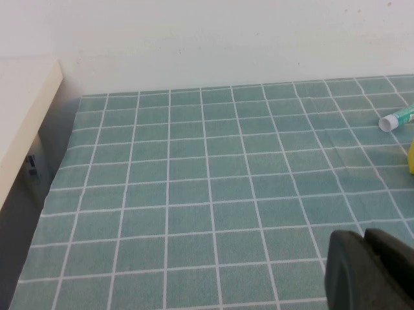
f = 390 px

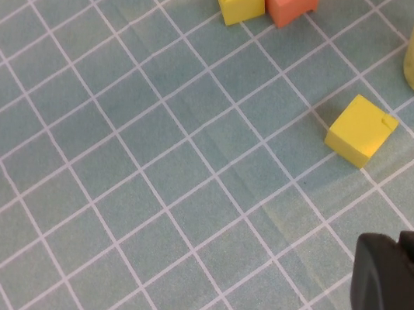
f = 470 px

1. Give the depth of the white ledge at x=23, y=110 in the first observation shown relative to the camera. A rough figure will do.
~47 cm
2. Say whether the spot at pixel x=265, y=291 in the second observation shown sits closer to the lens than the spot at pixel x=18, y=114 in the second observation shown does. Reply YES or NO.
YES
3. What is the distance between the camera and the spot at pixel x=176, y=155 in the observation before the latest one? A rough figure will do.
~48 cm
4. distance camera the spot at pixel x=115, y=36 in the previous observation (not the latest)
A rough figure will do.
~55 cm
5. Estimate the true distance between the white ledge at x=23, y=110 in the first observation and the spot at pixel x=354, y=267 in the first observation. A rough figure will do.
~46 cm
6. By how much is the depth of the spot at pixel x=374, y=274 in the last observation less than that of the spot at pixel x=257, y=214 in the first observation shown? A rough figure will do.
30 cm
